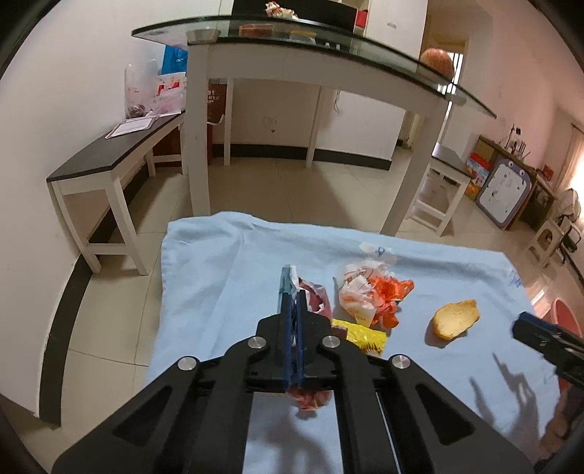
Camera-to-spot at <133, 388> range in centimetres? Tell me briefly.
Depth: 41.3 cm.

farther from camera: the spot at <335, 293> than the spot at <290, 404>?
Yes.

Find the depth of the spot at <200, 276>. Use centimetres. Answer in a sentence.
It's 18.8 cm away.

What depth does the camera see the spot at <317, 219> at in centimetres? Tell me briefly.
Depth: 113.6 cm.

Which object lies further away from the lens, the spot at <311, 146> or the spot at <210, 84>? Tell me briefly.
The spot at <311, 146>.

